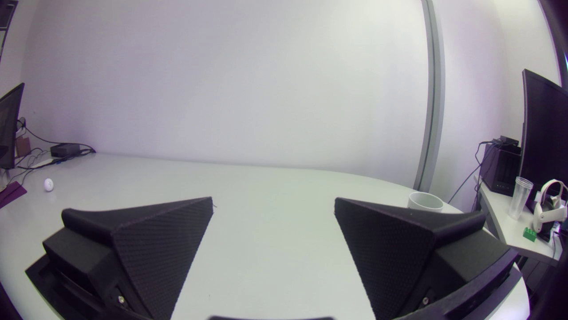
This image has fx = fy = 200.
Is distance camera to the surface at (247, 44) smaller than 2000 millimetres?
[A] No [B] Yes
[B]
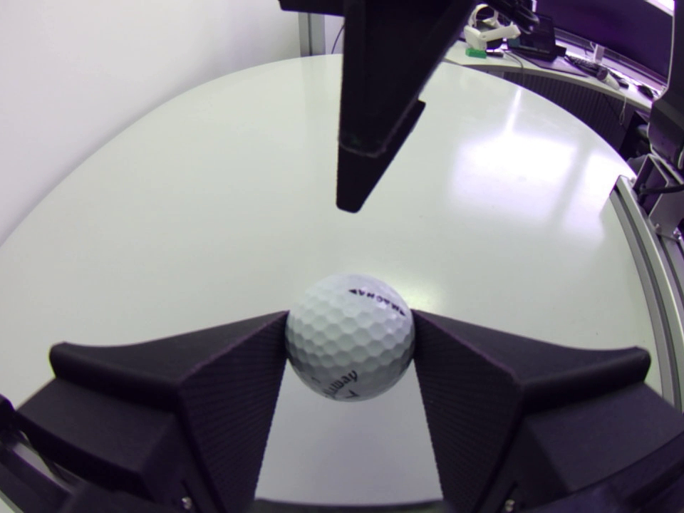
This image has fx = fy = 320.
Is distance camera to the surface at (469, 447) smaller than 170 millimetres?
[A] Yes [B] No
[A]
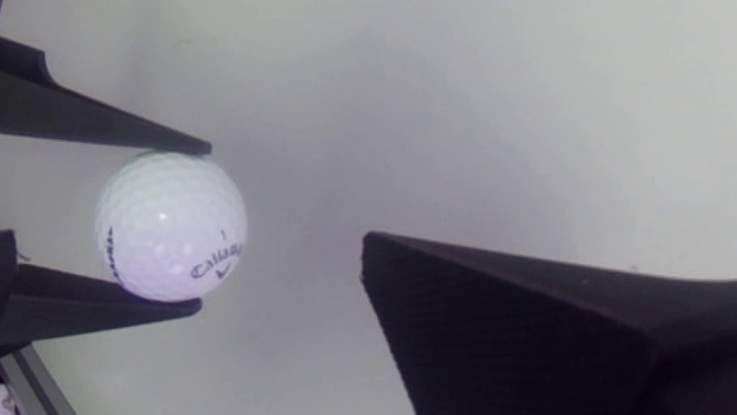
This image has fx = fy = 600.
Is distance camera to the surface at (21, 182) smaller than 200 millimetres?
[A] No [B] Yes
[A]
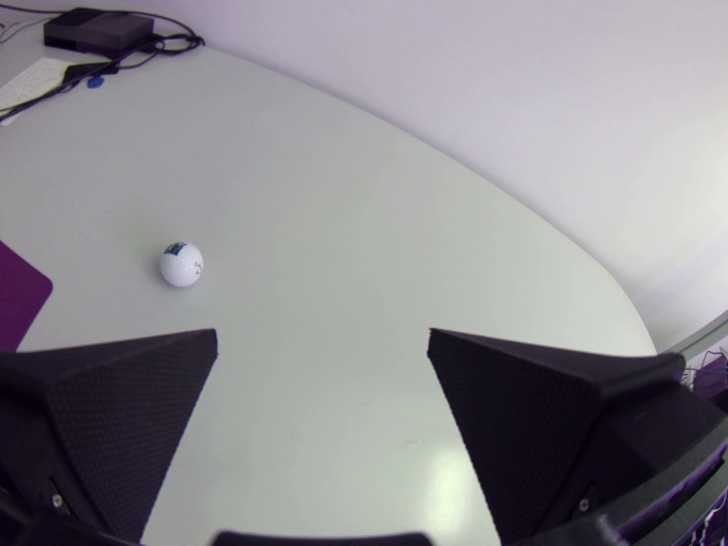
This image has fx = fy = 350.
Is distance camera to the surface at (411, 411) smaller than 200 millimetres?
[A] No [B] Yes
[A]
